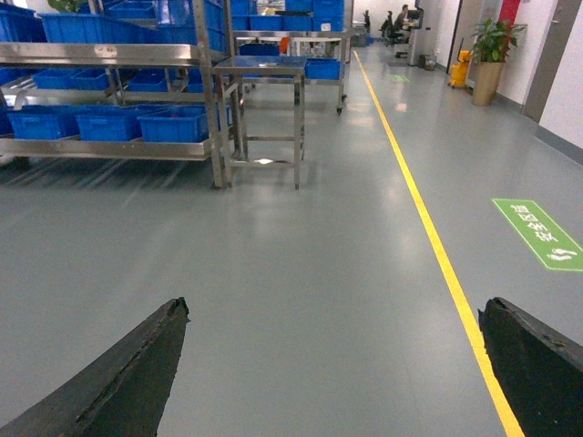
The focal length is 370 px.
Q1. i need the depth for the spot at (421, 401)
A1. 45.2in

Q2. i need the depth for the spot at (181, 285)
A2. 64.3in

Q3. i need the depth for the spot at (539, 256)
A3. 72.7in

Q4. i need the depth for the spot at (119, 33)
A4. 85.3in

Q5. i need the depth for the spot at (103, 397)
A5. 2.5in

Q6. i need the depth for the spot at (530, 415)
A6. 3.2in

